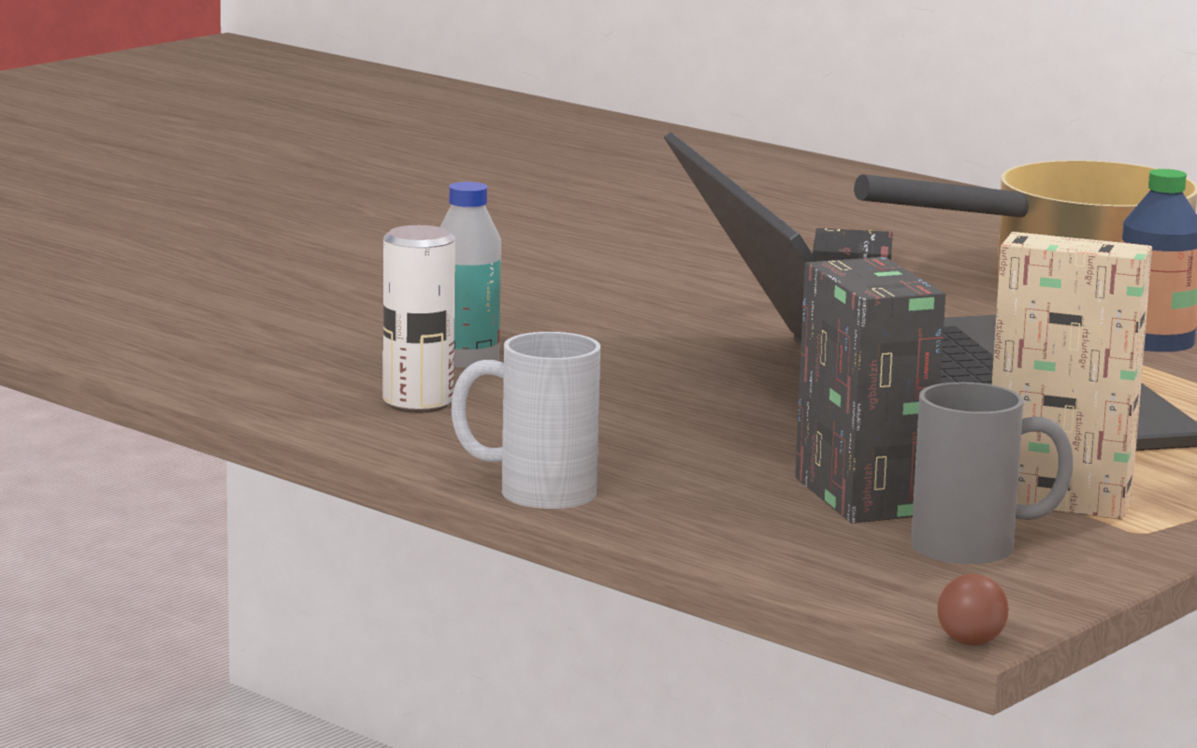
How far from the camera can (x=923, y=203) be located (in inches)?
99.87

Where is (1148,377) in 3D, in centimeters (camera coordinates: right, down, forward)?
(43.7, 0.3, 240.9)

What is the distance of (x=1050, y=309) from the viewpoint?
81.08 inches

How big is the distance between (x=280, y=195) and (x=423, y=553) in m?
0.85

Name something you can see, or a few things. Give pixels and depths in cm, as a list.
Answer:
- bottle (1170, 260): 245.5 cm
- mug (975, 471): 197.7 cm

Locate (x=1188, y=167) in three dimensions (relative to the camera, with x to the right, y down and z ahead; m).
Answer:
(0.556, -0.195, 2.862)

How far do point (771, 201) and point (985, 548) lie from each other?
38.97 inches

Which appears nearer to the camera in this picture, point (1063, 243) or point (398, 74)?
point (1063, 243)

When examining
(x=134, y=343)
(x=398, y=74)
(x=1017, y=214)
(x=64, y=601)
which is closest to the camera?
(x=134, y=343)

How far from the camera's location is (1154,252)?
2.46 m

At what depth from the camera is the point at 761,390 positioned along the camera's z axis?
2.35 m

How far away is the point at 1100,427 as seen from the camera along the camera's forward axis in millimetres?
2071

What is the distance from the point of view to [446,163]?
3.06 meters

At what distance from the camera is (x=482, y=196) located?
2366 mm

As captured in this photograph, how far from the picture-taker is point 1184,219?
2.46m

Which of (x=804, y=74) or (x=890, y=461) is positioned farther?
(x=804, y=74)

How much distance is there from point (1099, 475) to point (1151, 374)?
356 millimetres

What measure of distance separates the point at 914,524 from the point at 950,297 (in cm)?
63.2
